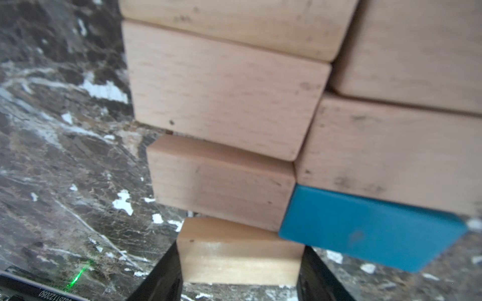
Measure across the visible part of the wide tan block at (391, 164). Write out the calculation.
Physical span ≈ 3.0 cm
Edge pixels: (386, 199), (401, 107)
Span in the image = √((401 - 386)² + (199 - 107)²) = 93 px
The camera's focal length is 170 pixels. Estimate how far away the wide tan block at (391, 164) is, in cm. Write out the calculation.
Distance from the camera = focal length · physical span / span in the image = 170 · 3.0 / 93 = 5.5 cm
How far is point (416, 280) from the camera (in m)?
0.096
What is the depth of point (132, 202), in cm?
11.1
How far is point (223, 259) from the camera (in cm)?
8.2
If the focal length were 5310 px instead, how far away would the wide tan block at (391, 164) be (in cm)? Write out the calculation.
Distance from the camera = focal length · physical span / span in the image = 5310 · 3.0 / 93 = 171.3 cm
